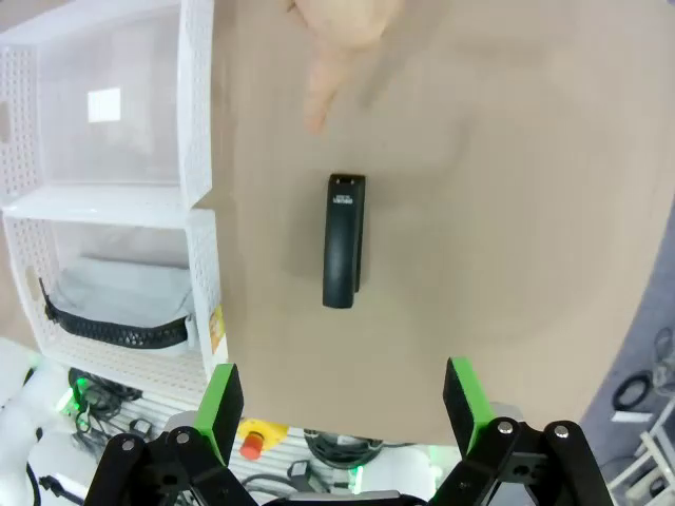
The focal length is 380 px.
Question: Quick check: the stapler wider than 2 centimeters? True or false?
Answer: true

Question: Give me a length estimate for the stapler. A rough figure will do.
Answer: 12 centimeters

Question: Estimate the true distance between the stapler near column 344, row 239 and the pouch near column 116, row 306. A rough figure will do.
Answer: 27 centimeters

